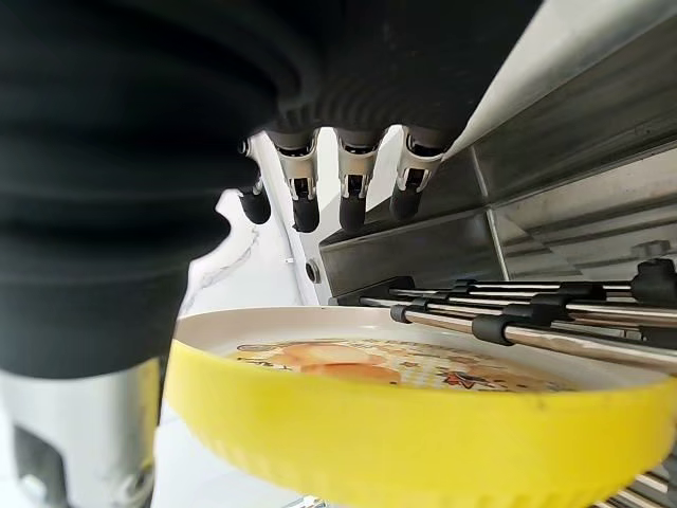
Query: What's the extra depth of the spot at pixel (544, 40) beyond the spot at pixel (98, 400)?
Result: About 5.1cm.
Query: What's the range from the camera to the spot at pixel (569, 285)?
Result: About 17.8cm.
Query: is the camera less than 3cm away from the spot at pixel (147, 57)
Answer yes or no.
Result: No.
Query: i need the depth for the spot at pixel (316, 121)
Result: About 8.2cm.
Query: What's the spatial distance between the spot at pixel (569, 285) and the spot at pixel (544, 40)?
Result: About 12.3cm.
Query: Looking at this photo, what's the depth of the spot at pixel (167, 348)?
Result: About 6.7cm.
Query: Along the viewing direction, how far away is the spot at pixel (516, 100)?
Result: About 14.0cm.
